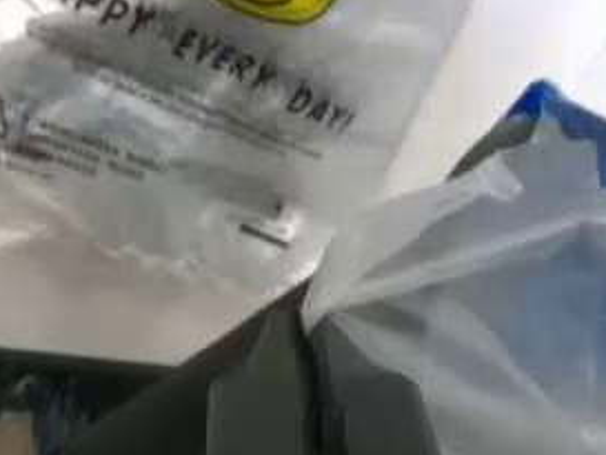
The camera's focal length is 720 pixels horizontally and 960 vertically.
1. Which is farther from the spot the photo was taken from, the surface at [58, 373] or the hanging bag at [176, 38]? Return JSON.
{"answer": "surface at [58, 373]"}
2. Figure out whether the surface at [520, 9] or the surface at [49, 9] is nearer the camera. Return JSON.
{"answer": "surface at [49, 9]"}
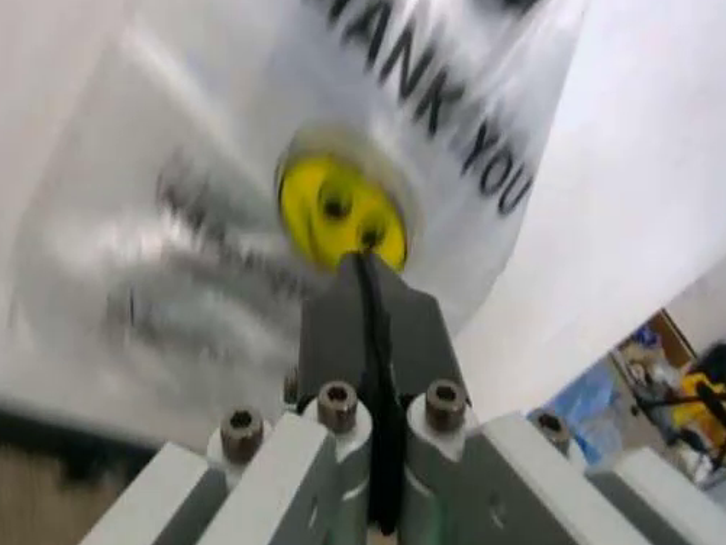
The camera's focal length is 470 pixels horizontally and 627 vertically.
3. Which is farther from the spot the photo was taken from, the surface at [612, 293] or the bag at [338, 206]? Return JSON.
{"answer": "surface at [612, 293]"}
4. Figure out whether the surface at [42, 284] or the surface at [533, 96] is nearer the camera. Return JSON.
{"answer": "surface at [42, 284]"}
